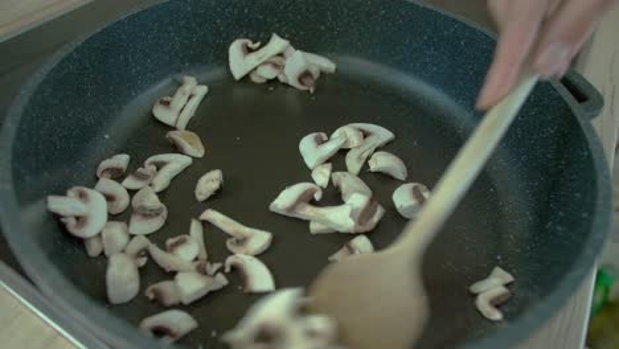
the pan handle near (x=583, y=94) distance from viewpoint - 47.6cm
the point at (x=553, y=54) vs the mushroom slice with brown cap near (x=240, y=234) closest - the point at (x=553, y=54)
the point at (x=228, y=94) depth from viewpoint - 54.0cm
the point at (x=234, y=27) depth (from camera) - 55.1cm
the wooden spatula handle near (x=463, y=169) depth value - 39.1cm
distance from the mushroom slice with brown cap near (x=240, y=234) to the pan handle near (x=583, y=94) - 19.6cm
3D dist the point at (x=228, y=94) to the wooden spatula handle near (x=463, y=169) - 19.4cm
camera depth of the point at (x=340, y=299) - 38.4cm
